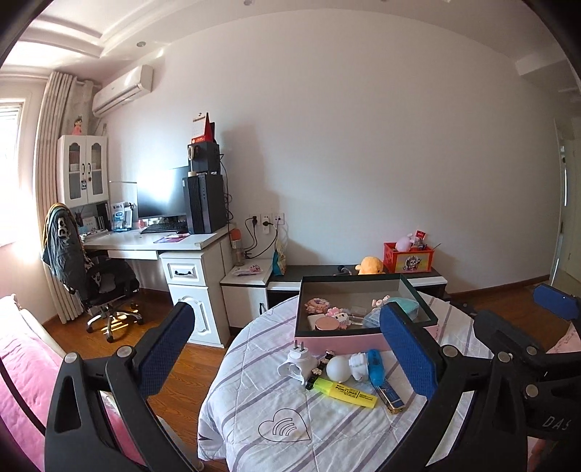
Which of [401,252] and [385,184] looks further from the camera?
[385,184]

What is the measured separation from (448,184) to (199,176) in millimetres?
1786

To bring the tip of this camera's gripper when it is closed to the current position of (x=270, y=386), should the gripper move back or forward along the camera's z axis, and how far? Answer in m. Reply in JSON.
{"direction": "forward", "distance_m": 0.169}

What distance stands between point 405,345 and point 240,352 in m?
0.377

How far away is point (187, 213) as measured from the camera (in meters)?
1.312

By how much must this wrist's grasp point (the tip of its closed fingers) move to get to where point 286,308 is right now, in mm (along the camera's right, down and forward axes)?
(3, 139, 407)

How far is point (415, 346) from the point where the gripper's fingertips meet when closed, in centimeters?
8.0

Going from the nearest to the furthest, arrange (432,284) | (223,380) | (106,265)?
(223,380), (432,284), (106,265)

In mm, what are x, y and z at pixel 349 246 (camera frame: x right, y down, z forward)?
(463, 57, 1571)

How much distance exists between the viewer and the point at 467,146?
1.245m

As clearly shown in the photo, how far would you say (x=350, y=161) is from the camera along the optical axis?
1.435 metres

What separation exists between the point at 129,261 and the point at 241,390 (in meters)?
2.278

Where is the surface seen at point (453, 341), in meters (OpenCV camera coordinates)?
(0.344, 0.209, 0.324)

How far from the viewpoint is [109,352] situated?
3.626 feet

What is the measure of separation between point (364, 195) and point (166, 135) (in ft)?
5.480

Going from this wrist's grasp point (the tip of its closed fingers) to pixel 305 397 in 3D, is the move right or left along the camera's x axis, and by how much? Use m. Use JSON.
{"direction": "right", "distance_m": 0.030}

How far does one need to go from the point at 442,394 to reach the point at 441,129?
191.0cm

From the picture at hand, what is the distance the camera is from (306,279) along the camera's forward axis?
586mm

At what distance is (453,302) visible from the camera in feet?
4.871

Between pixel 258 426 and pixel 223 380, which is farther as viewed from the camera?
pixel 223 380

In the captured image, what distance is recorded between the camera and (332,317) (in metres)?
0.400

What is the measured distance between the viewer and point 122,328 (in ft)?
4.647

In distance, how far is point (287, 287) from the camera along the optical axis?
132.7 centimetres

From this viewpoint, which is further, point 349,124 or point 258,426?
point 349,124

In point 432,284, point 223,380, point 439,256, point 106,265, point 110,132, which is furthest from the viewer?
point 110,132

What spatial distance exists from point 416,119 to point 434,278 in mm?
1150

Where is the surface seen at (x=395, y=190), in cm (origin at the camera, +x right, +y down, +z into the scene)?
(78.4, -34.3, 143.5)
